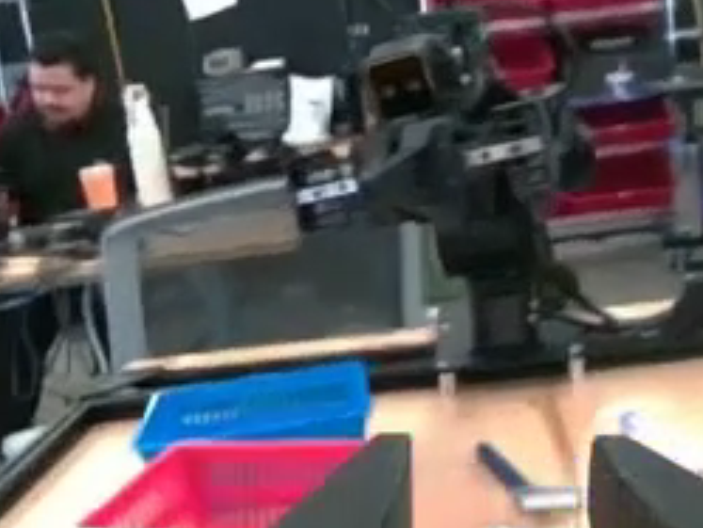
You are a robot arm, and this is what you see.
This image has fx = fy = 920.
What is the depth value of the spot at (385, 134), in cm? Around 60.3 cm
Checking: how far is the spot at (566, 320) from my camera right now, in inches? Around 31.0 in
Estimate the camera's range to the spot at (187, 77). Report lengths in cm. Around 470.5 cm
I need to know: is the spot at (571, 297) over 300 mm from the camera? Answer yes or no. Yes
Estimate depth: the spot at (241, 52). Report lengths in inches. Around 183.1 in
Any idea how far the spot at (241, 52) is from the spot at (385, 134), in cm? Around 419.7 cm
